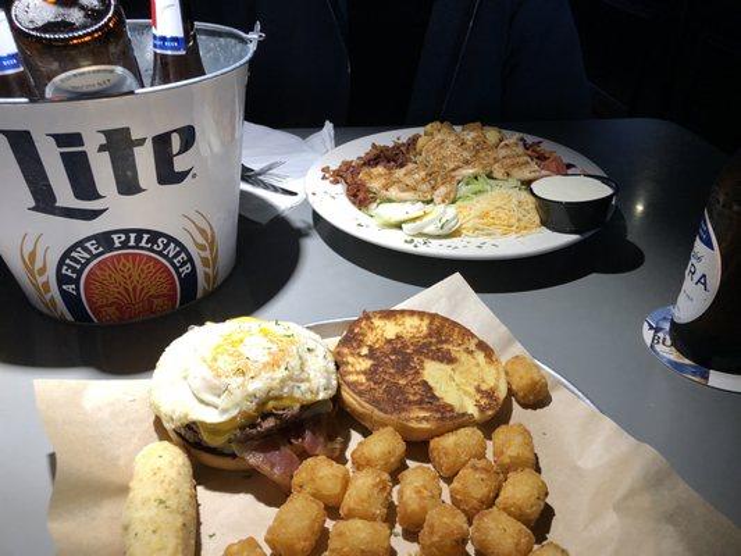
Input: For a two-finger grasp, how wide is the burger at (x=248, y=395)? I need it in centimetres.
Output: 11.8 centimetres.
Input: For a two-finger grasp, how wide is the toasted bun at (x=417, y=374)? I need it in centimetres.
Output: 12.3 centimetres.
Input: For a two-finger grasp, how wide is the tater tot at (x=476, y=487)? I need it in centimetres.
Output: 2.8 centimetres.
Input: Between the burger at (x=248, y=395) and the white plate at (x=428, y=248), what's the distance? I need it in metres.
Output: 0.255 metres.
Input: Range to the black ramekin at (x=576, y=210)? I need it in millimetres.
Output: 798 millimetres.
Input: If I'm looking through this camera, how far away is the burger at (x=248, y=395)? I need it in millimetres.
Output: 595 millimetres.
